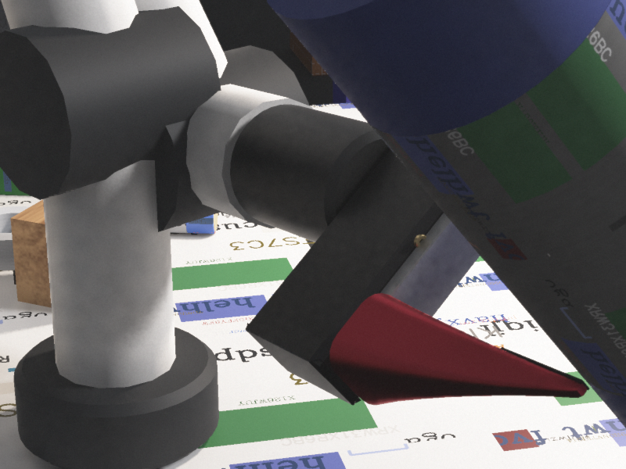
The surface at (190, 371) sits 66.6 cm from the camera.
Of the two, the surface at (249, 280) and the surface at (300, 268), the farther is the surface at (249, 280).
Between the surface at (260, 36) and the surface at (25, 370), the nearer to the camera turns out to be the surface at (25, 370).
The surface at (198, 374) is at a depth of 66.4 cm.
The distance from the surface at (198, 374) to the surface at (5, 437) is 9.7 cm.
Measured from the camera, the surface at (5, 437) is 68.2 cm away.
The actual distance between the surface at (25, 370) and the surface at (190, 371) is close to 7.5 cm.
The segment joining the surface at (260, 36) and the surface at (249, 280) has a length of 381.9 cm.
